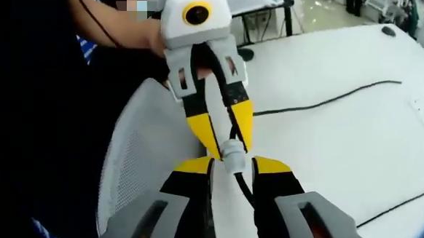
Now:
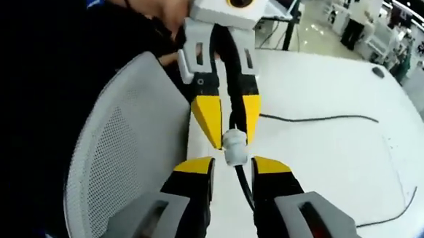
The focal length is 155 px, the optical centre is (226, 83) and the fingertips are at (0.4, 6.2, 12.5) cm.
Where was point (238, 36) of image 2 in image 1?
[217, 47]
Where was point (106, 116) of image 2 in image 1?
[125, 142]
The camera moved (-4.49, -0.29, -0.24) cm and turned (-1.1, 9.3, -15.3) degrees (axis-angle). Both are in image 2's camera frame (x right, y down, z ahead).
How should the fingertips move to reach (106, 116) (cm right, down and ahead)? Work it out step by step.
Same point in image 1: (125, 142)
Lens distortion: too large to triangulate
Depth ≈ 17.5 cm
Right of the camera ≈ -17.9 cm
Down from the camera ≈ 4.9 cm
From the fingertips = (right, down, depth) − fingertips = (-17.9, 4.9, 17.5) − (0.4, 6.2, 12.5) = (-18.3, -1.3, 5.0) cm
Between the fingers? no
